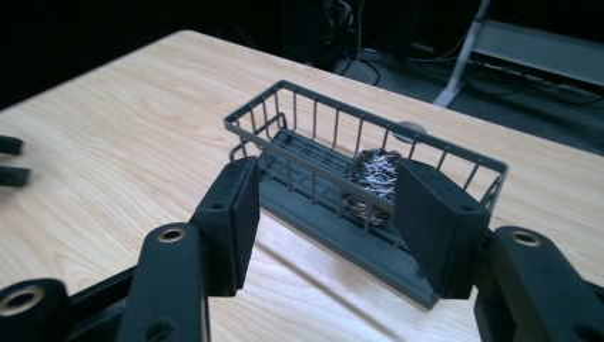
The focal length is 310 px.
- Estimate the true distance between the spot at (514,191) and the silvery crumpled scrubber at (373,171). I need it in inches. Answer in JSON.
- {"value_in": 8.7}
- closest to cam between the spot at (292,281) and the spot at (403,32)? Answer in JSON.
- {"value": "spot at (292,281)"}
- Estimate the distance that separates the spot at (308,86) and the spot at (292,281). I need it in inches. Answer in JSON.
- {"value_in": 13.2}
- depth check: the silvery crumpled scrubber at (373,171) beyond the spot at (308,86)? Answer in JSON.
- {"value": false}
